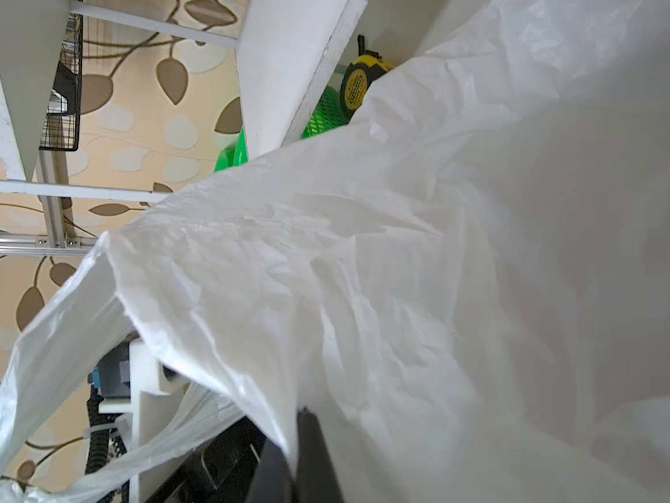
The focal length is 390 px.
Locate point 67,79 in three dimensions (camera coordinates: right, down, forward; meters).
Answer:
(-0.308, -0.184, 0.398)

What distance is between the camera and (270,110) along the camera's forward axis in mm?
286

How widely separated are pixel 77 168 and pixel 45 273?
0.28 m

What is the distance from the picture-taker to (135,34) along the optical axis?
20.57 inches

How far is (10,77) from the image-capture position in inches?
7.36

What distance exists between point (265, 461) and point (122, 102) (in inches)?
27.23

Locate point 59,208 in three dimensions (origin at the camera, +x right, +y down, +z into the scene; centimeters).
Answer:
(-57.6, -8.4, 74.6)

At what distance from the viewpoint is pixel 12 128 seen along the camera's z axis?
19.8cm

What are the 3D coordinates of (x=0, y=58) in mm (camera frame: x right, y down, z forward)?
(-169, -91, 171)

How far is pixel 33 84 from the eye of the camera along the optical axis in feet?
0.76

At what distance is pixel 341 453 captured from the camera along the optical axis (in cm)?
11.4

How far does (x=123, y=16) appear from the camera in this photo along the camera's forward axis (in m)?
0.34

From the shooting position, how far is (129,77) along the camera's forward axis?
575 millimetres

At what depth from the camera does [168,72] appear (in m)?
0.59
